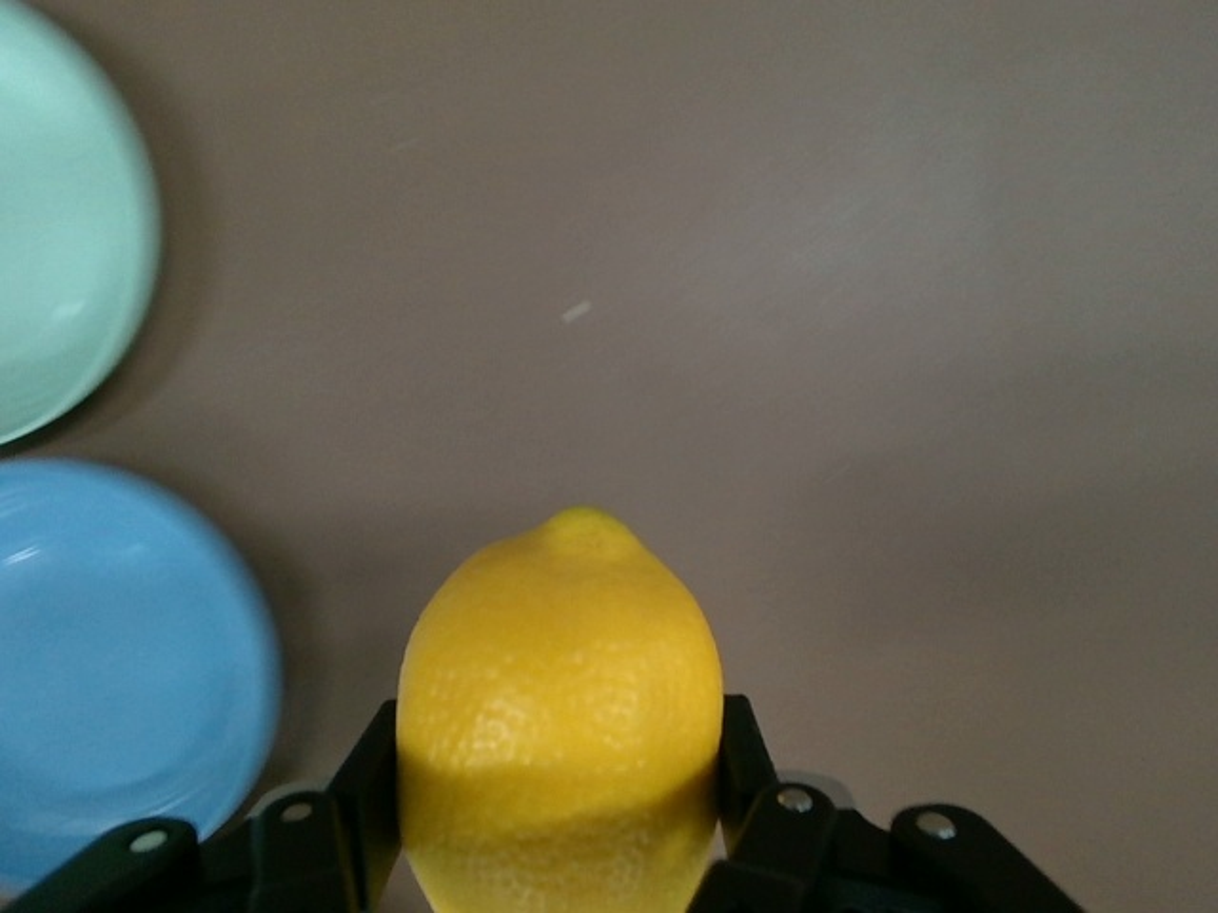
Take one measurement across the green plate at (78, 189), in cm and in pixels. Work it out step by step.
True size ≈ 15.2 cm
Edge pixels: (79, 50), (79, 402)
Size in pixels = 402 - 50 = 352 px
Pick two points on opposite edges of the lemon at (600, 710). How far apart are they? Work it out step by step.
True size ≈ 5.7 cm
Edge pixels: (398, 710), (720, 710)
Size in pixels = 720 - 398 = 322 px
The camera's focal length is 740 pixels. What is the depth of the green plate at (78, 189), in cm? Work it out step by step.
Distance from the camera = focal length · true size / size in pixels = 740 · 15.2 / 352 = 32.0 cm
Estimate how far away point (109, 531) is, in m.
0.328
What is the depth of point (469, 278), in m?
0.341
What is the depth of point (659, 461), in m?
0.350
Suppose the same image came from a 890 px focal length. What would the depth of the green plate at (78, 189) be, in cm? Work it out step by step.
Distance from the camera = focal length · true size / size in pixels = 890 · 15.2 / 352 = 38.4 cm
